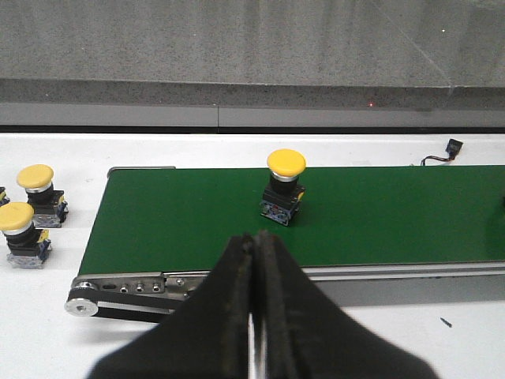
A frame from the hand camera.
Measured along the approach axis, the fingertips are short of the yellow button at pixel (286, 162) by 26 centimetres.
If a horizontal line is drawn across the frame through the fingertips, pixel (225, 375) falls below it.
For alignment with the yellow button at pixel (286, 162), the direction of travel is right.
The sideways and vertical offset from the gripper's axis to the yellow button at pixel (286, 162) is 4 centimetres to the right and 5 centimetres down.
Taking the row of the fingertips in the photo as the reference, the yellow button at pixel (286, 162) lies above it.
